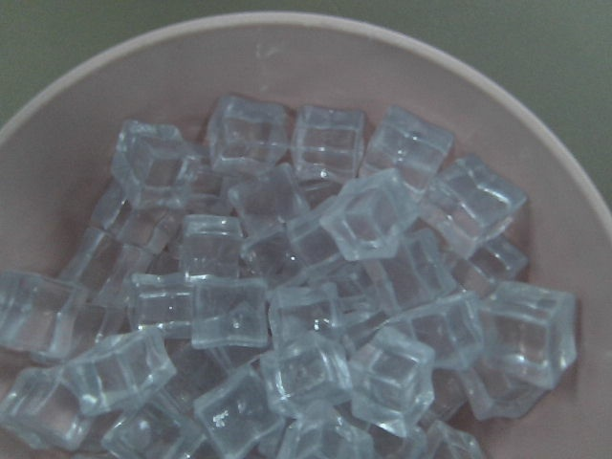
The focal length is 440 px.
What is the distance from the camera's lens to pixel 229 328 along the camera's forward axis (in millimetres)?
165

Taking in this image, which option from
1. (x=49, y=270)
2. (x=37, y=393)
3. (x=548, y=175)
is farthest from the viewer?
(x=49, y=270)

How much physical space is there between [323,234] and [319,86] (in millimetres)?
52

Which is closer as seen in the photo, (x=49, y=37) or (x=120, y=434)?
(x=120, y=434)

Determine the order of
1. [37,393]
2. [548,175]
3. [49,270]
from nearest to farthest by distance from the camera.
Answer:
[548,175] < [37,393] < [49,270]

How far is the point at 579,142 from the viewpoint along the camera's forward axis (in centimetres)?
22.2

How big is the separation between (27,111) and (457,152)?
0.442ft

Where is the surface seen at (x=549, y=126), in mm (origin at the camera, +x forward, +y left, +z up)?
(223, -122, 53)

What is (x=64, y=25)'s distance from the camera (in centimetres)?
24.0

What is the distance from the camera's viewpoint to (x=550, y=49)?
0.227m

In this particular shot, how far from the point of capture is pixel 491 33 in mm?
229

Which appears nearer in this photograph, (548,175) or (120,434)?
(548,175)

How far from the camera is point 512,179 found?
144 mm

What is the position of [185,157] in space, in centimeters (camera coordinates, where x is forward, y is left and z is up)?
(16.4, 4.4, 2.8)

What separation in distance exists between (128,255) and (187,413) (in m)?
0.065

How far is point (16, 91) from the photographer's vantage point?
0.780 feet

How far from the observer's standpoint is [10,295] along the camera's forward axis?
6.22 inches

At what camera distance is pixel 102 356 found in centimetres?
15.5

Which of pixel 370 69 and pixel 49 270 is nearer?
pixel 370 69

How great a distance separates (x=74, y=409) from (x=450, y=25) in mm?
242

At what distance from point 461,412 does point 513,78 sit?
0.164 meters

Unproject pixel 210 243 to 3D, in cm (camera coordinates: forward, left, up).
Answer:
(17.1, 3.7, -0.4)

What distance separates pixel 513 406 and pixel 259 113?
0.137 meters
